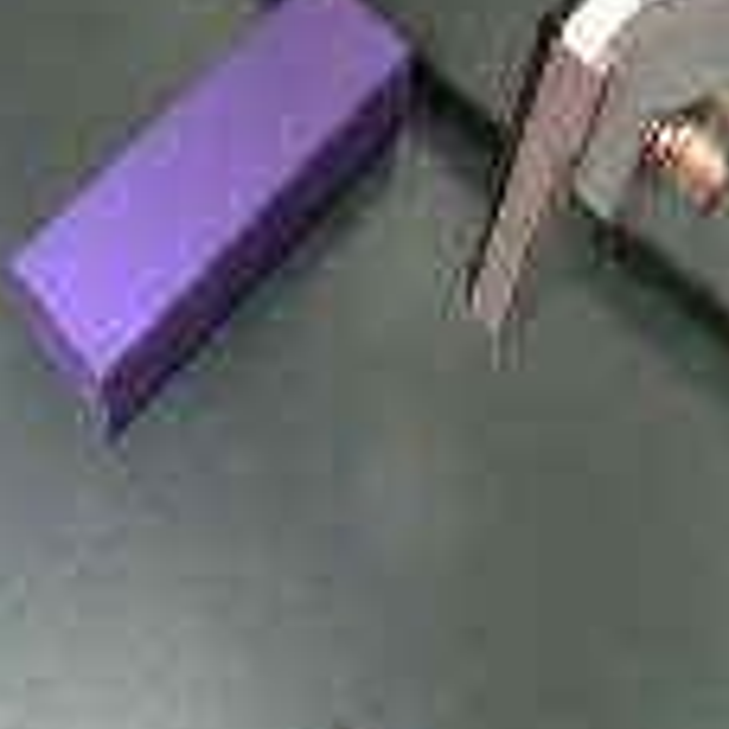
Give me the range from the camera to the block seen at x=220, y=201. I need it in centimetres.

22.2 centimetres

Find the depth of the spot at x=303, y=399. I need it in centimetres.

22.9 centimetres

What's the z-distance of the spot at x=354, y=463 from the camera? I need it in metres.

0.224 metres

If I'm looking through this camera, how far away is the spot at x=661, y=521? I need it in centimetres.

22.7 centimetres

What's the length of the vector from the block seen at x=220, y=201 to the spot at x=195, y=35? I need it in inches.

2.5 inches

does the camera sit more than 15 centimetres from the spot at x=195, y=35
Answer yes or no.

yes

